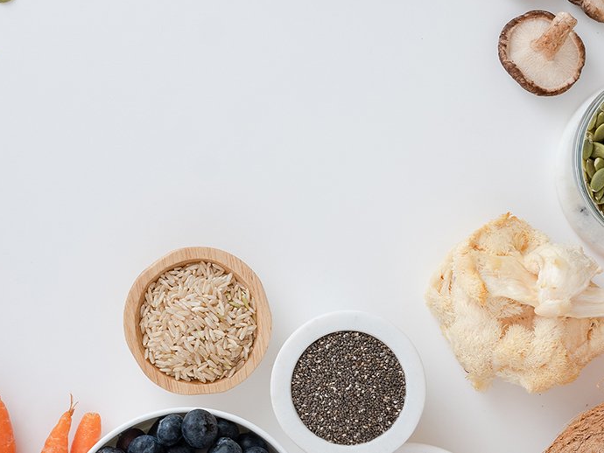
<question>Does the wooden bowl of rice at [198, 321] stretch wider than 0.14 m?
[A] Yes [B] No</question>
<answer>[B]</answer>
<question>What's the range from the camera to the wooden bowl of rice at [198, 321]?
[A] 0.528 m [B] 0.283 m</question>
<answer>[A]</answer>
